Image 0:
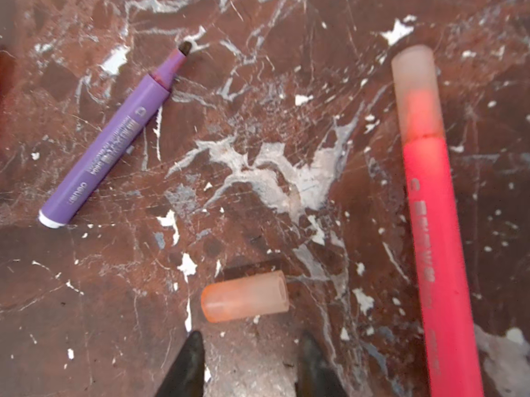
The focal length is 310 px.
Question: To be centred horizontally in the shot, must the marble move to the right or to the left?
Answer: right

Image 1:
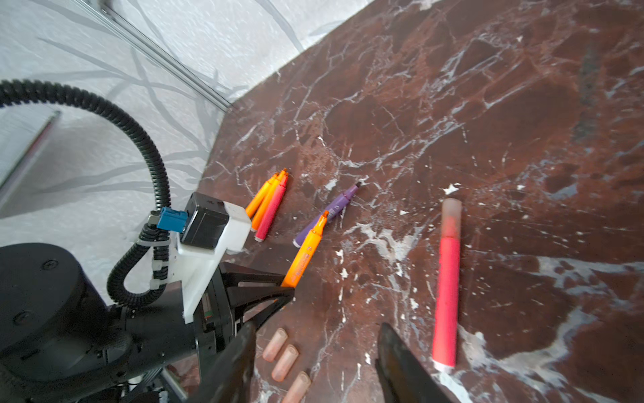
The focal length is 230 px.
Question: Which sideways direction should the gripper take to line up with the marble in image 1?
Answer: right

